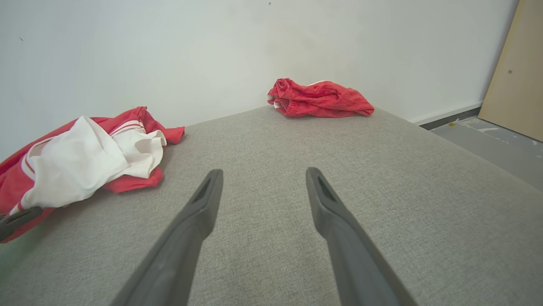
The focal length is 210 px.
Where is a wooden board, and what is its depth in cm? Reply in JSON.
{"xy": [500, 111], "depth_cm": 79.7}
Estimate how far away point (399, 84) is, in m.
0.717
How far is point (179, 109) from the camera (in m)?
0.582
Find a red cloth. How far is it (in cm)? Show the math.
Location: (323, 99)
Opposite edges: (320, 116), (322, 81)
Apparent size = √((322 - 320)² + (116 - 81)²) = 35 px
Physical size ≈ 6.0 cm
Depth = focal length · physical size / apparent size = 210 · 6.0 / 35 = 36.0 cm
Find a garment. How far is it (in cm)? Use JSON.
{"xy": [100, 152], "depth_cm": 27.1}
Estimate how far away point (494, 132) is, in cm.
80.2
